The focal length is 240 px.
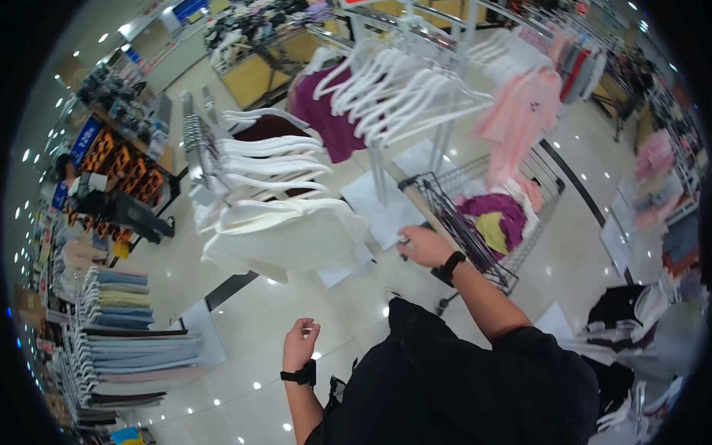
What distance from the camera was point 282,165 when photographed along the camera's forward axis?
0.47m

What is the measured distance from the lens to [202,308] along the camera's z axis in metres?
1.60

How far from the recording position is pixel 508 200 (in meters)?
0.95

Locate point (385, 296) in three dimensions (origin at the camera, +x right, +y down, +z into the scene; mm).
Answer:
(193, 483, 1482)

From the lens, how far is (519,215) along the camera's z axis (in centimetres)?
86.3

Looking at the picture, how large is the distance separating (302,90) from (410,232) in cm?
77.6

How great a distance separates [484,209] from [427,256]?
572mm

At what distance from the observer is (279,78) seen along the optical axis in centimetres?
203.8

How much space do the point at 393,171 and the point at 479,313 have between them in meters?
1.50

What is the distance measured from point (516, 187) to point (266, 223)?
1.13 metres

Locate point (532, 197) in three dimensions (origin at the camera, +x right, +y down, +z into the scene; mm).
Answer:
(978, -149, 1024)

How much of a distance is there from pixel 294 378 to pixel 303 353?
66 millimetres

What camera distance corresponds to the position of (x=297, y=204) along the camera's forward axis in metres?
0.44

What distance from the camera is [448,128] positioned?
129.6 centimetres

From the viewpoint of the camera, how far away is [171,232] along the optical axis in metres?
1.94

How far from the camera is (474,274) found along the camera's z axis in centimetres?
41.9

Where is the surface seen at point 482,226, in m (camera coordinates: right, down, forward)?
(0.543, 0.013, 0.903)
